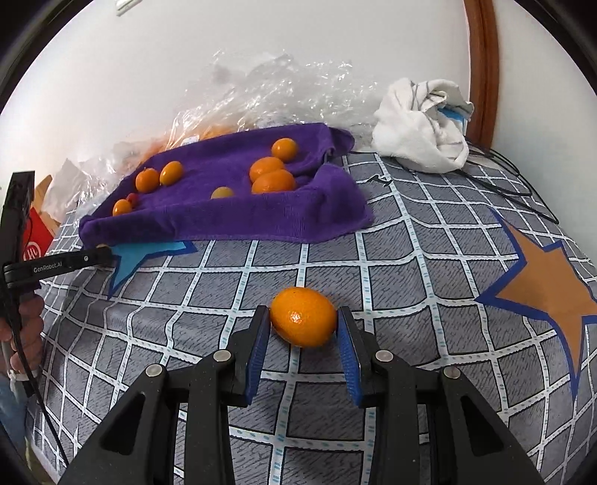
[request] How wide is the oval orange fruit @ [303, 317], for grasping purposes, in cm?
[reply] 3.5 cm
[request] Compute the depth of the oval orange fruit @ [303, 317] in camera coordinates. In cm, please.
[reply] 10.5 cm
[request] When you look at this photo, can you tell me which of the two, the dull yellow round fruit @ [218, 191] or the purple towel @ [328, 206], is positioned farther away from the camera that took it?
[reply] the dull yellow round fruit
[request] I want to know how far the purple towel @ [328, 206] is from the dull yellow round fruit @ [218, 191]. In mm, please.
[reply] 112 mm
